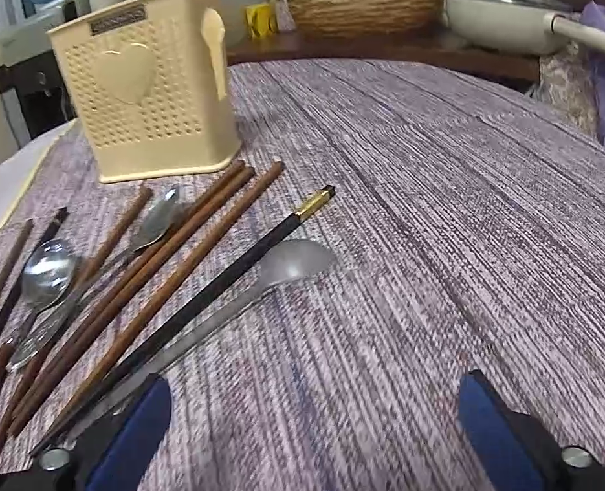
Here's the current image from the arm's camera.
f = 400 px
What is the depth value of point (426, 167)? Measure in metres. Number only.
0.284
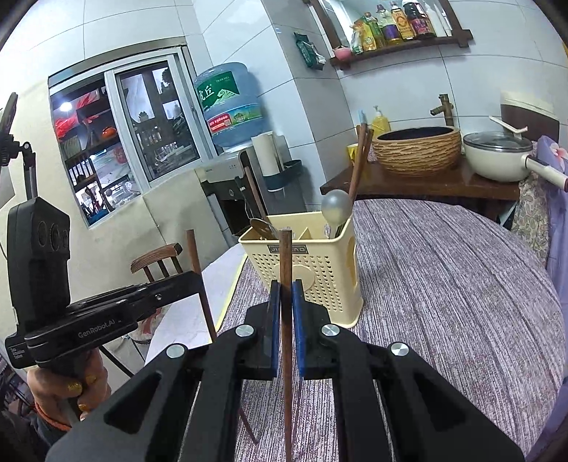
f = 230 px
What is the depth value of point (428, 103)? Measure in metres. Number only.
0.766
